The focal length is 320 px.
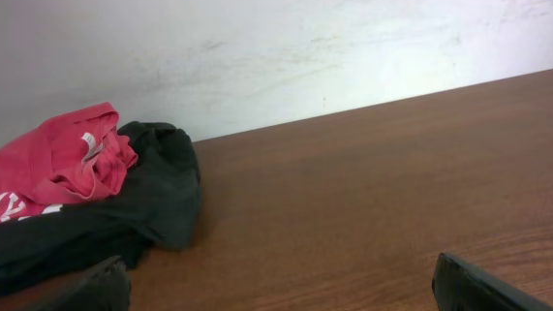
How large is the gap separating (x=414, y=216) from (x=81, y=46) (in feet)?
1.954

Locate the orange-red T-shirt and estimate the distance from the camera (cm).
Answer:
[55,165], 36.7 cm

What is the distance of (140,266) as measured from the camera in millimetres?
357

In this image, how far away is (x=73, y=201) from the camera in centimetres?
36.4

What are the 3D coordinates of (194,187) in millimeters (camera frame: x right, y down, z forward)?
(-103, 40, 395)

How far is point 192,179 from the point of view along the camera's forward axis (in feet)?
1.351

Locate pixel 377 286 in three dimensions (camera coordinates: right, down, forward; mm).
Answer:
(90, 118, 277)

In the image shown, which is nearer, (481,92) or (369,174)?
(369,174)

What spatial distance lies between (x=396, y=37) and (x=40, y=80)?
26.04 inches

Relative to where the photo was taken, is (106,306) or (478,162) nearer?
(106,306)

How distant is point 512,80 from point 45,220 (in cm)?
81.4

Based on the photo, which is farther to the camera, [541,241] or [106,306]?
[541,241]

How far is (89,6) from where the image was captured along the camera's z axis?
529 millimetres

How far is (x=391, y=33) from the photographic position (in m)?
0.589

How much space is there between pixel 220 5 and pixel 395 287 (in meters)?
0.504

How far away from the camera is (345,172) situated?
1.467ft

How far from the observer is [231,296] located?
11.73 inches

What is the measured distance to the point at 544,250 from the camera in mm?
275
